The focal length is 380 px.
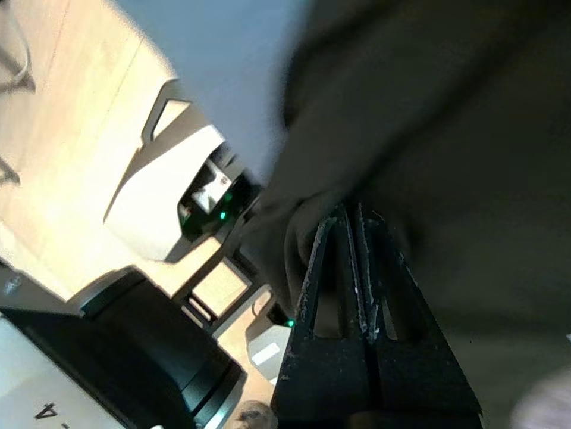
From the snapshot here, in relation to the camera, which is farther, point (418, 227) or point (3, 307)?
point (3, 307)

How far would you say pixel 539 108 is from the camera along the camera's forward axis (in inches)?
4.59

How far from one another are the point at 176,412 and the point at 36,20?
3.800ft

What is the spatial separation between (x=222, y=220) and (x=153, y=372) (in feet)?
1.462

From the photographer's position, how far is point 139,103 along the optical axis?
3.436 ft

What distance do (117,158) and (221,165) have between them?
0.674m

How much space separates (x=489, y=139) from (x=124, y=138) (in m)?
1.142

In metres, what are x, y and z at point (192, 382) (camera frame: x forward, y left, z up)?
(0.335, 0.080, -0.144)

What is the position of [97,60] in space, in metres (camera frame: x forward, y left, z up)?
(1.035, 0.488, 0.401)

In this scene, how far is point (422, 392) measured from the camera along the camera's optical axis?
0.069 metres

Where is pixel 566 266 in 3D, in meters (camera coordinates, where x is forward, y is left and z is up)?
(0.139, -0.110, -0.020)

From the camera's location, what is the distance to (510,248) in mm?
143

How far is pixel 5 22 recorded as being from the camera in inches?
44.00

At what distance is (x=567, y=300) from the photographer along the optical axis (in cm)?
14.7

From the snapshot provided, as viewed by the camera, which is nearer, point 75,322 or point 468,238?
point 468,238

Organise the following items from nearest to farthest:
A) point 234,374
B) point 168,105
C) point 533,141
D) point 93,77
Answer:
point 533,141 → point 234,374 → point 168,105 → point 93,77

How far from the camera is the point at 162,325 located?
358mm

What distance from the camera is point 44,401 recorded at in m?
0.243

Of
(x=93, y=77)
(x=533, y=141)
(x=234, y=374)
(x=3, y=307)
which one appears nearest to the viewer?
(x=533, y=141)

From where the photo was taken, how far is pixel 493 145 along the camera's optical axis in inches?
4.97

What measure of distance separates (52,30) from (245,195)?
781 mm

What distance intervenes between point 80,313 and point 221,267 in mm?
417

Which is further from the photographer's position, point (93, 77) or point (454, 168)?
point (93, 77)
